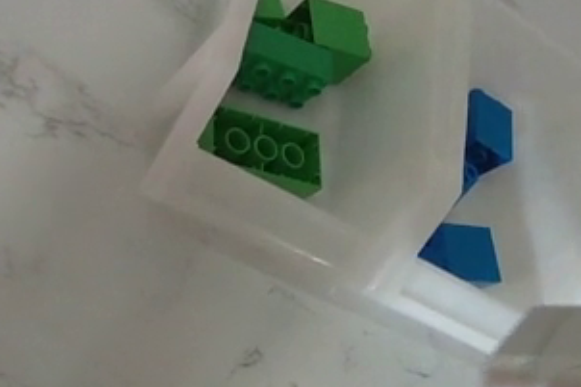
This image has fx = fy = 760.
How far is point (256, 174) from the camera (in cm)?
36.0
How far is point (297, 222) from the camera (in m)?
0.340
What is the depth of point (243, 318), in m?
0.357
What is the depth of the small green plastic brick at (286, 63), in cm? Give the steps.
True size ≈ 3.4 cm
Edge pixels: (275, 99), (296, 37)
Size in the image = √((296 - 275)² + (99 - 37)²) = 65 px
Depth = focal length × true size / size in the image = 760 × 3.4 / 65 = 39.8 cm
